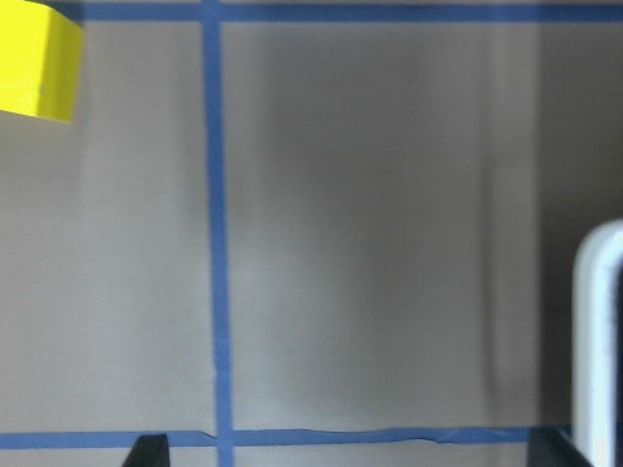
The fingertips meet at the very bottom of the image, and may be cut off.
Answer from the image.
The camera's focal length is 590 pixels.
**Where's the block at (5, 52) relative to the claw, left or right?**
Left.

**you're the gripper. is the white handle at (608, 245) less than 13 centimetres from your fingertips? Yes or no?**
Yes.

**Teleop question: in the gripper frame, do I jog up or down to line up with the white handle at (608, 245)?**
Up.

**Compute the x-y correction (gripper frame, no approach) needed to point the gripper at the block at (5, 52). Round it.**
6 inches left / 5 inches up.

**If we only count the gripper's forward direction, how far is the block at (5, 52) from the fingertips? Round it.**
About 5 inches.

